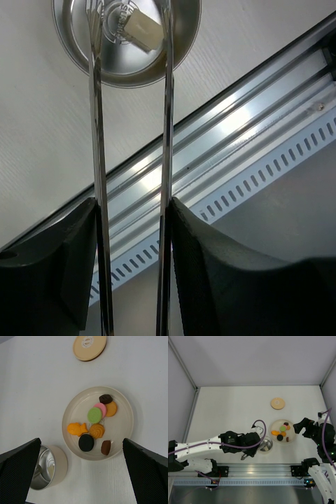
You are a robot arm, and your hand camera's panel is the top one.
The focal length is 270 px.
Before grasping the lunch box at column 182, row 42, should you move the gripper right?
yep
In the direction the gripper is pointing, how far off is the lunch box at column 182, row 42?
16.2 cm
